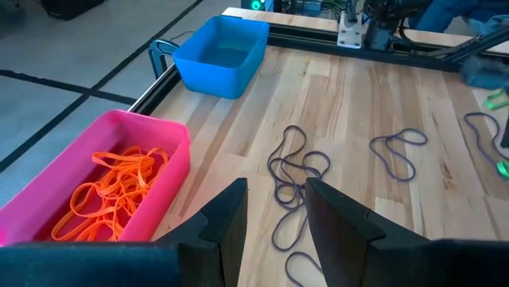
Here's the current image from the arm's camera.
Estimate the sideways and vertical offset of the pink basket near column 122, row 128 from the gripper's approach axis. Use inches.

left 7.7 / down 1.7

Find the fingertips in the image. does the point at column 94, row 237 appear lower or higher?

lower

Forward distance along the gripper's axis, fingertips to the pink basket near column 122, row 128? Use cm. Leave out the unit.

24.6

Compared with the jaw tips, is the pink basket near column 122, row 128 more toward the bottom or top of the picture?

top

